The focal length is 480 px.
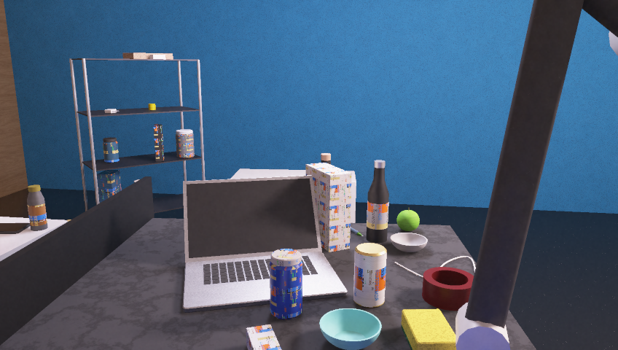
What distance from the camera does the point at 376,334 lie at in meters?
0.829

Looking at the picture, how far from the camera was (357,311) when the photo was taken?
91.1 cm

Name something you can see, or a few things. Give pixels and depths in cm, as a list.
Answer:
- laptop (247, 240): 123.0 cm
- can (369, 275): 96.8 cm
- bowl (350, 328): 90.2 cm

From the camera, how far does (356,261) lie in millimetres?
985

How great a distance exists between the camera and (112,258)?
1233 mm

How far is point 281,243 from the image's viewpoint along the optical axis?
1.244 m

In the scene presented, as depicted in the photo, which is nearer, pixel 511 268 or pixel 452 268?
pixel 511 268

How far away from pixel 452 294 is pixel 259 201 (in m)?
0.550

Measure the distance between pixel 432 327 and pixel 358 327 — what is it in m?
0.138

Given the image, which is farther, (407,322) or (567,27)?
(407,322)

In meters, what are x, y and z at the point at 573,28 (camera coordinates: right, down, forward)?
(0.326, -0.180, 0.588)

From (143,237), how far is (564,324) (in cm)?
193.0

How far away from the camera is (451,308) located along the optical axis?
3.218 feet

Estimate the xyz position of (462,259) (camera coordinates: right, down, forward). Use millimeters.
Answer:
(400, 220, 1243)

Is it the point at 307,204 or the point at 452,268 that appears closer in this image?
the point at 452,268

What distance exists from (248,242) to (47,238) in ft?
1.502

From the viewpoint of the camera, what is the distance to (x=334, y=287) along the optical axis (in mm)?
1054

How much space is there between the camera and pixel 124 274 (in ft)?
3.741
